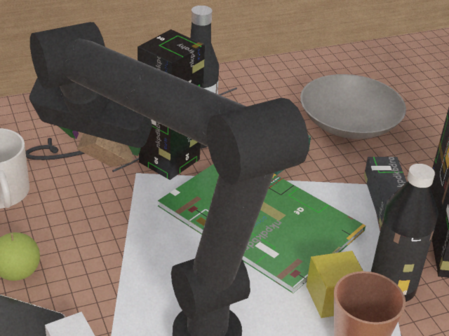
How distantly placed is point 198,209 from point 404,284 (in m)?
0.311

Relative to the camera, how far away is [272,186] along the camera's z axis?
1.235 meters

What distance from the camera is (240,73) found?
1508 mm

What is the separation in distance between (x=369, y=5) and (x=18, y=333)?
9.661ft

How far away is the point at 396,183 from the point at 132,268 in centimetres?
40.9

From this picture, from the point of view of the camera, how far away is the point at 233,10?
353.5cm

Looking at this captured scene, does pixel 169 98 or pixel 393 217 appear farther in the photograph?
pixel 393 217

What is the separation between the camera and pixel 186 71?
1.160 m

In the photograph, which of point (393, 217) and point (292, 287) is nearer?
point (393, 217)

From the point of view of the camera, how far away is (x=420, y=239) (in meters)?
1.009

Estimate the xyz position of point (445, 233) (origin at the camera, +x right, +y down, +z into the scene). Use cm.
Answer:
(29.5, 8.8, 110.3)

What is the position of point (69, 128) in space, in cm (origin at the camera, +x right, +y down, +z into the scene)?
(-20.4, -5.2, 108.6)

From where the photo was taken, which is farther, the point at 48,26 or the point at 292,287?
the point at 48,26

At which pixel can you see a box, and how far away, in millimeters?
(105, 150), 1153 millimeters

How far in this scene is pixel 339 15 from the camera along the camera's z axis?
3.552 metres

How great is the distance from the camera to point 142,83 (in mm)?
811

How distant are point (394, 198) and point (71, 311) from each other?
427 millimetres

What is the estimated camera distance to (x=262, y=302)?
3.497 feet
